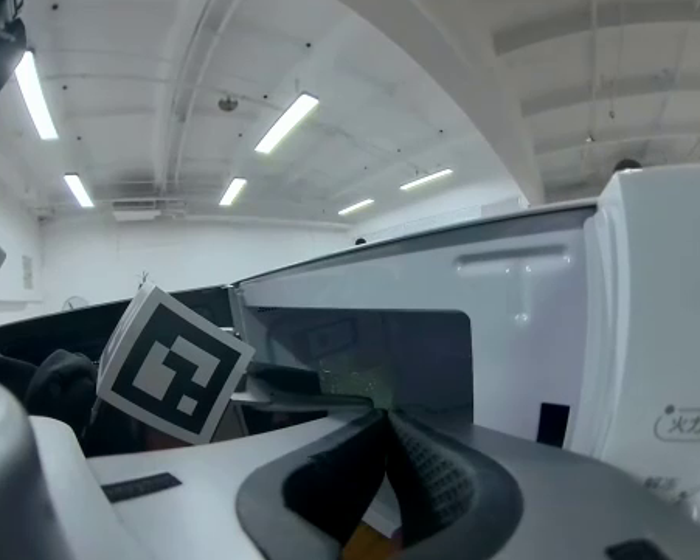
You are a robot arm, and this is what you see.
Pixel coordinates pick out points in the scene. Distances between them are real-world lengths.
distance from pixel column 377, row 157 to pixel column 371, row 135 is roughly 0.91 meters
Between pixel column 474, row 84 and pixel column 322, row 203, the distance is 6.33 meters.
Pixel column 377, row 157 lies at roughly 5.38 meters from the camera.
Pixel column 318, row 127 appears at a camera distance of 4.01 meters.
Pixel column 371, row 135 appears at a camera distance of 4.50 meters.
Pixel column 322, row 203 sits 7.25 meters from the camera.
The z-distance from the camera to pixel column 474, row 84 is 1.24 meters.
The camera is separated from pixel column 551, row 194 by 5.81 meters.
